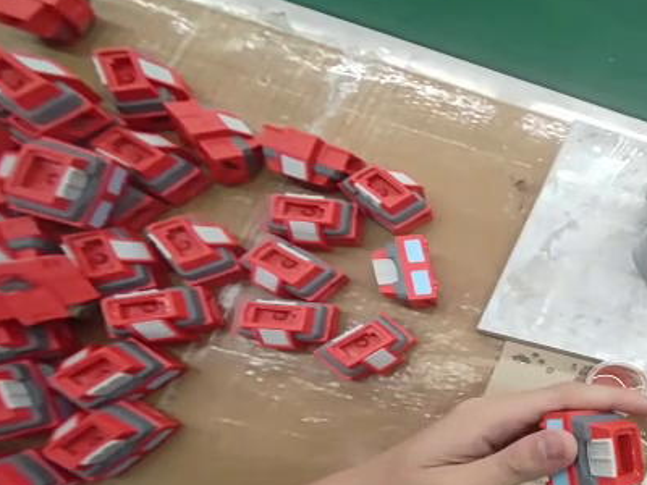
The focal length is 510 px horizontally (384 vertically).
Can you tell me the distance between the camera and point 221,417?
32.1 cm

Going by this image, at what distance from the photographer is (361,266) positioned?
1.138 feet

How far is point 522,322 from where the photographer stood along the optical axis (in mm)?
285

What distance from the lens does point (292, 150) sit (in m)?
0.344

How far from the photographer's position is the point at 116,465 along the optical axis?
1.019ft

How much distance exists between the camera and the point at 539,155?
35.3 centimetres

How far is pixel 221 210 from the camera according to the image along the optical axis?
0.379m

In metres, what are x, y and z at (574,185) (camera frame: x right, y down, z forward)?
(0.145, -0.057, 0.321)

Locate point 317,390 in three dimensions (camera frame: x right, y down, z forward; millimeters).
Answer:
(-11, 109, 316)

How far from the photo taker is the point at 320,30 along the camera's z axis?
0.423 m

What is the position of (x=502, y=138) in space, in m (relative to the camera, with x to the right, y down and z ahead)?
(0.110, -0.095, 0.363)

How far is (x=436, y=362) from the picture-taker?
30.4cm
